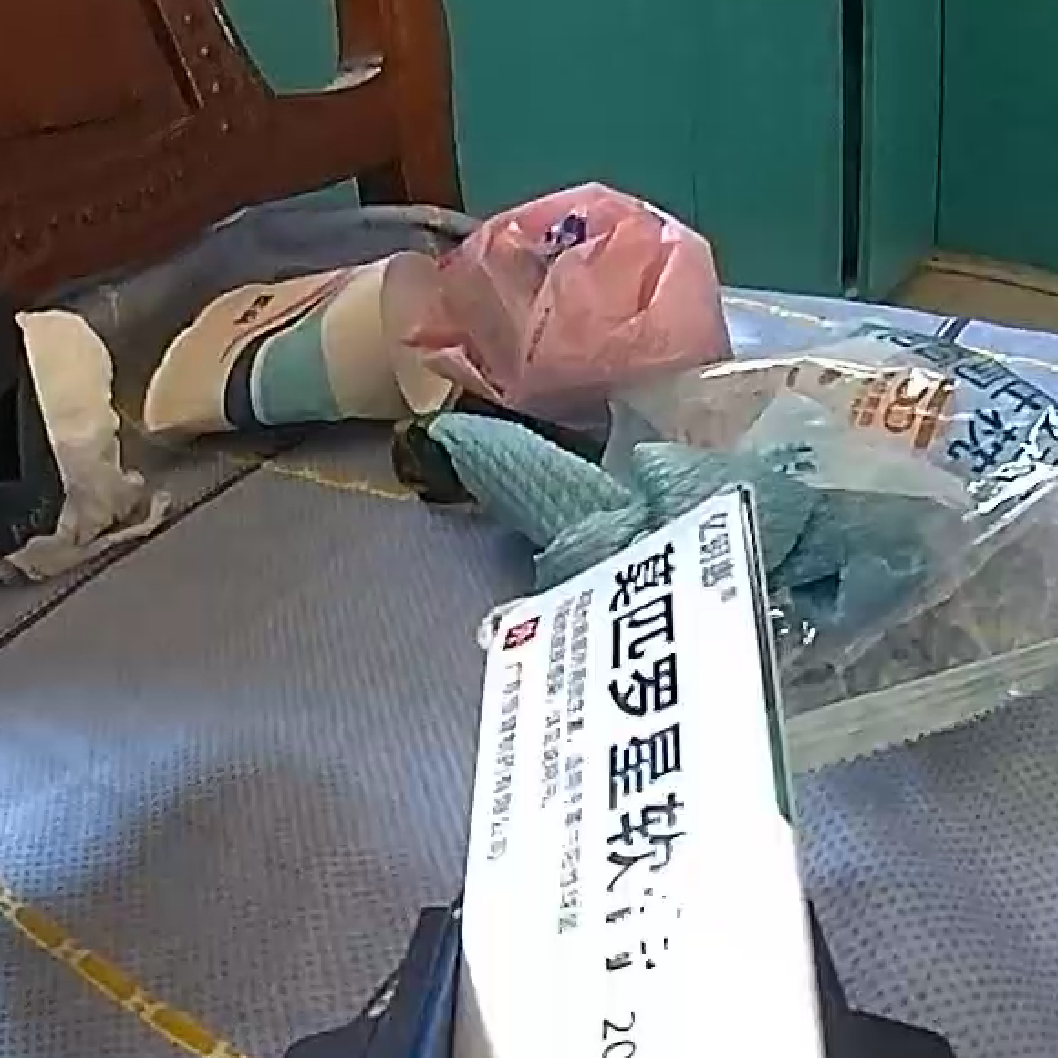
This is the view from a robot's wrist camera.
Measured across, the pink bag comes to 3.2 in.
